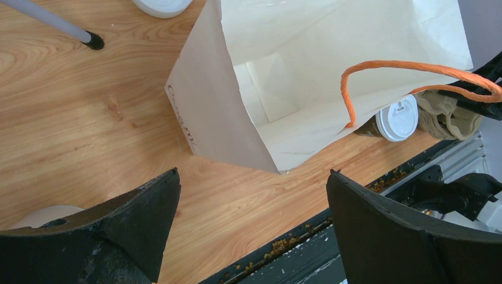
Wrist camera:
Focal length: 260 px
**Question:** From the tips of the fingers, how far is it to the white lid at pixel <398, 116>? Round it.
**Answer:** approx. 15 in

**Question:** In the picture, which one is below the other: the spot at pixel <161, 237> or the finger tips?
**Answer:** the spot at pixel <161, 237>

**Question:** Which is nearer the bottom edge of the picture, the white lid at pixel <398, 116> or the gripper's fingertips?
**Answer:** the gripper's fingertips

